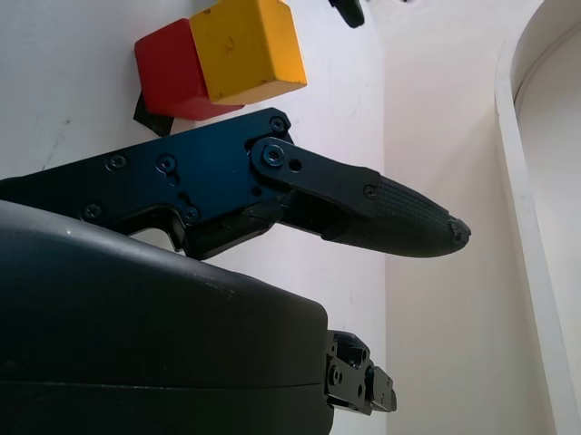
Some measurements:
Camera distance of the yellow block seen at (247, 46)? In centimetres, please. ~19.5cm
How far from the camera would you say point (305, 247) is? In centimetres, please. ~41.6cm
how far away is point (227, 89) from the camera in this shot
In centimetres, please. ~20.8cm
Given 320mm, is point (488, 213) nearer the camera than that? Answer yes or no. No
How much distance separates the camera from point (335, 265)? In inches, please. ~19.0in
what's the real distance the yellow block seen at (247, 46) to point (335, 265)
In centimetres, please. ~33.8cm
